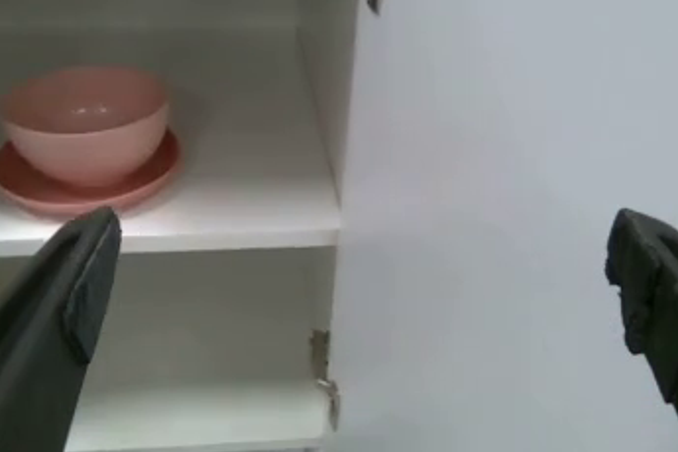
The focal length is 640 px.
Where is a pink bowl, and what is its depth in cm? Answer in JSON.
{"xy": [83, 116], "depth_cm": 59.0}
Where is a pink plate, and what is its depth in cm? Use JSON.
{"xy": [40, 193], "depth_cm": 52.4}
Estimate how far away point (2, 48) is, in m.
0.745
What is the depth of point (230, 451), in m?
0.689
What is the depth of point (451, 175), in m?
0.310
